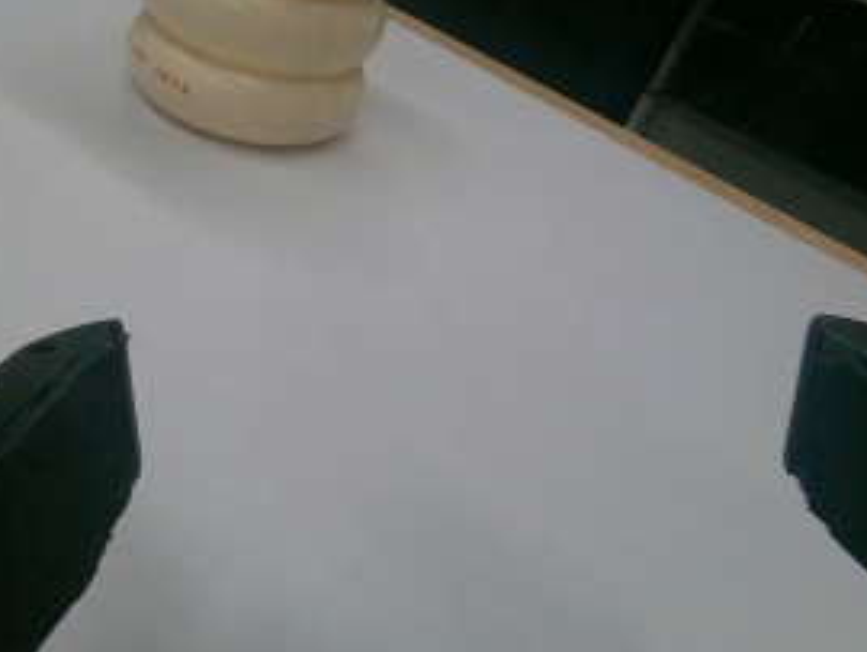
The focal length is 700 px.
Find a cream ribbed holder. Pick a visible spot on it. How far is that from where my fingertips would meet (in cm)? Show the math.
Where the fingertips would meet: pixel (455, 339), depth ≈ 11.2 cm
Cream ribbed holder: pixel (258, 30), depth ≈ 25.6 cm
Forward = object depth − fingertip depth = 25.6 − 11.2 = 14.4 cm
Right of the fingertips ≈ -6.1 cm
Down from the fingertips ≈ -10.5 cm
Distance = √(forward² + right² + down²) = √(14.4² + (-6.1)² + (-10.5)²) = 18.8 cm
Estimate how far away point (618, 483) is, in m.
0.21
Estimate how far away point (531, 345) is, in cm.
24.8
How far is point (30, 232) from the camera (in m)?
0.21
